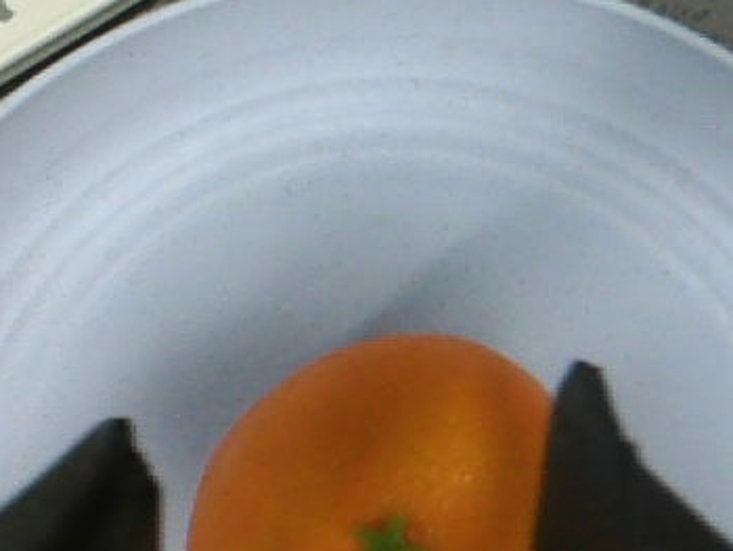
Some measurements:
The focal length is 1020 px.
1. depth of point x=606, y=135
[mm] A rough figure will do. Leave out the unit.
218
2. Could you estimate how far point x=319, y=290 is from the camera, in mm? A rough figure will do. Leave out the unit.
222
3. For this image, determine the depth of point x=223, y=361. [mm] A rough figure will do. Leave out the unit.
218
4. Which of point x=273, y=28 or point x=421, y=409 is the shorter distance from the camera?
point x=421, y=409
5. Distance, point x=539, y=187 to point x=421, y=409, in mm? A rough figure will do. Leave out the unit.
81
